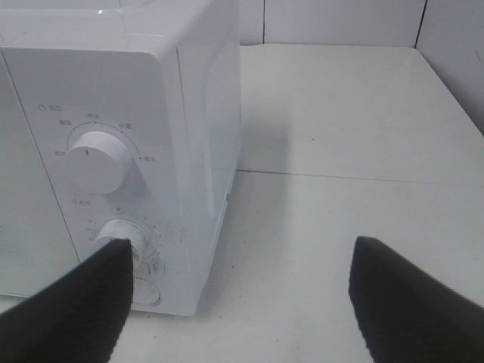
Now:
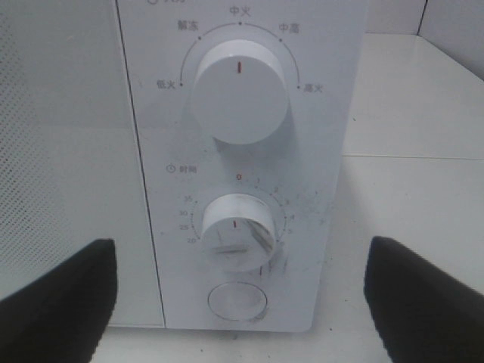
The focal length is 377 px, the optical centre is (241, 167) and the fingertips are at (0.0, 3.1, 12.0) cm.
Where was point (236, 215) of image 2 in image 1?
[111, 235]
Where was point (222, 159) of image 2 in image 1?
[104, 197]
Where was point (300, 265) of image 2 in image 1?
[175, 268]
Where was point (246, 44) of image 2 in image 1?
[98, 135]
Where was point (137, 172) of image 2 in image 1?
[54, 202]
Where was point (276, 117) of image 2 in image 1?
[116, 180]
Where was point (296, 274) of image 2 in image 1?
[174, 275]
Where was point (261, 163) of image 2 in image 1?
[130, 201]
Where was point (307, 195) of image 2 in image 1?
[166, 223]
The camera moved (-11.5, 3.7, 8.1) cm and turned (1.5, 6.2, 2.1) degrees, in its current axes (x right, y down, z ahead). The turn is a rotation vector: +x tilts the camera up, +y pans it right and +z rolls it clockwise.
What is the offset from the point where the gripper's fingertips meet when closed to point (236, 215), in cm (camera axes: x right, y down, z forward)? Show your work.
In image 1: (111, 235)
Lens distortion: small
Without the rotation = (111, 235) rotated by (-1.5, -6.2, -2.1) degrees = (65, 254)
Disparity in x = 65 - 236 = -171 px
Pixels from centre = 65 - 241 = -176 px
Depth = (focal length · move right - pixels from centre · move ahead) / disparity = (377 · (-11.5) - (-176) · 8.1) / (-171) = (-4335.5 - (-1425.6)) / (-171) = -2909.9 / (-171) = 17.0 cm
Right of the camera = (x - centre x) · depth / focal length = (236 - 241) · 17.0 / 377 = -0.2 cm
Down from the camera = (y - centre y) · depth / focal length = (215 - 167) · 17.0 / 377 = 2.2 cm
From the fingertips = (right, down, depth) - fingertips = (-0.2, 2.2, 17.0) - (0.0, 3.1, 12.0) = (-0.2, -0.9, 5.0) cm
Between the fingers? no
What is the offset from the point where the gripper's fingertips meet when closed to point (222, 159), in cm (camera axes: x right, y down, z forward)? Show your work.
In image 1: (104, 197)
Lens distortion: small
Without the rotation = (104, 197) rotated by (-1.5, -6.2, -2.1) degrees = (57, 215)
Disparity in x = 57 - 222 = -165 px
Pixels from centre = 57 - 241 = -184 px
Depth = (focal length · move right - pixels from centre · move ahead) / disparity = (377 · (-11.5) - (-184) · 8.1) / (-165) = (-4335.5 - (-1490.4)) / (-165) = -2845.1 / (-165) = 17.2 cm
Right of the camera = (x - centre x) · depth / focal length = (222 - 241) · 17.2 / 377 = -0.9 cm
Down from the camera = (y - centre y) · depth / focal length = (159 - 167) · 17.2 / 377 = -0.4 cm
From the fingertips = (right, down, depth) - fingertips = (-0.9, -0.4, 17.2) - (0.0, 3.1, 12.0) = (-0.9, -3.5, 5.2) cm
Between the fingers? no
